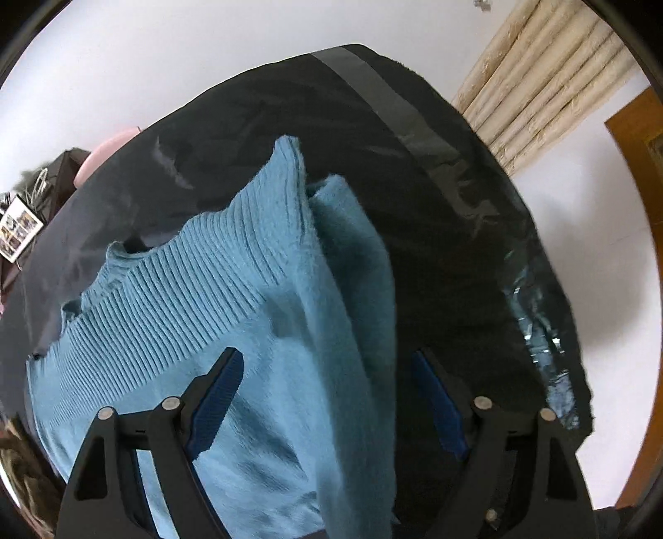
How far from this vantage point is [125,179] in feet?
0.64

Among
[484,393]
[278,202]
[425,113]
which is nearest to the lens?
[278,202]

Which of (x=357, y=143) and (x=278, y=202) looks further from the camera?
(x=357, y=143)

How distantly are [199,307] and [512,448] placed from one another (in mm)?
193

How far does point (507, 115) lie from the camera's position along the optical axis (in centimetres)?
51.1

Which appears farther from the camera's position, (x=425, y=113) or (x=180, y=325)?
(x=425, y=113)

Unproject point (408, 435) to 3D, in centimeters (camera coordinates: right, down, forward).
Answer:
(6.6, 12.2, 17.0)

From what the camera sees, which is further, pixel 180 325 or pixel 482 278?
pixel 482 278

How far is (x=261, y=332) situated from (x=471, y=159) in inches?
10.13

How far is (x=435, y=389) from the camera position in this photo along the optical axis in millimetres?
84

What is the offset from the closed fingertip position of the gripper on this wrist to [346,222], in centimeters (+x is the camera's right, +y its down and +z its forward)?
(1.3, -7.2, 2.5)

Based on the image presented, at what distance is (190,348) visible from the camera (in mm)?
165

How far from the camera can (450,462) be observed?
0.540 feet

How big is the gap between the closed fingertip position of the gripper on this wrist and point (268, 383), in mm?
58

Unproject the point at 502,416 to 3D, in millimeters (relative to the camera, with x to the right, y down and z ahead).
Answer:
(58, 44, 60)

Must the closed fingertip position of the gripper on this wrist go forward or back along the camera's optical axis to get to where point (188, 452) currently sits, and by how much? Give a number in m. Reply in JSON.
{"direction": "back", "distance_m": 0.076}

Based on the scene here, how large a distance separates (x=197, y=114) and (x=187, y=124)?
0.02 m

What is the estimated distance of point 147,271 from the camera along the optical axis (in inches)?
6.47

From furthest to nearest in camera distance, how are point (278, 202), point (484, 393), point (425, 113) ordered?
point (425, 113) → point (484, 393) → point (278, 202)

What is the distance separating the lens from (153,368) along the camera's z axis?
16.2 centimetres

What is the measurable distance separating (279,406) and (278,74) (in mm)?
331

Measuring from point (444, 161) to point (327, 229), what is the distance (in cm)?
15.1

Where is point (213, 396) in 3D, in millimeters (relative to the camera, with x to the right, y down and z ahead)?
(-40, 41, 78)

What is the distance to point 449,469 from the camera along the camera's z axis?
0.16 meters

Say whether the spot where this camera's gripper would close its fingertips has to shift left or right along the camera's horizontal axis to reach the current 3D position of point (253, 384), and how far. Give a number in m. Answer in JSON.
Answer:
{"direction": "left", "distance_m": 0.050}

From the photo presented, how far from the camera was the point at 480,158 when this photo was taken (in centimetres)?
21.1

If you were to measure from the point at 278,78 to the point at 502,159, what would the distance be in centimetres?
79.5
